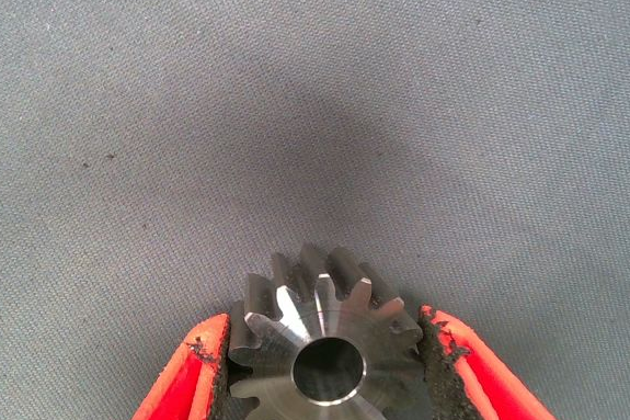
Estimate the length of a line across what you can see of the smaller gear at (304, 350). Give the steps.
Real size ~ 3.9 cm
Endpoints: (229, 350), (414, 350)
Size in pixels = 414 - 229 = 185 px
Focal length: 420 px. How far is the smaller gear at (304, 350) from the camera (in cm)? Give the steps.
Depth = focal length * real size / size in pixels = 420 * 3.9 / 185 = 8.9 cm
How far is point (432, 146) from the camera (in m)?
0.112
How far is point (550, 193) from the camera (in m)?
0.119
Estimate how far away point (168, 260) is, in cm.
10.8
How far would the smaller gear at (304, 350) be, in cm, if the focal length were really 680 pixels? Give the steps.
Depth = focal length * real size / size in pixels = 680 * 3.9 / 185 = 14.3 cm
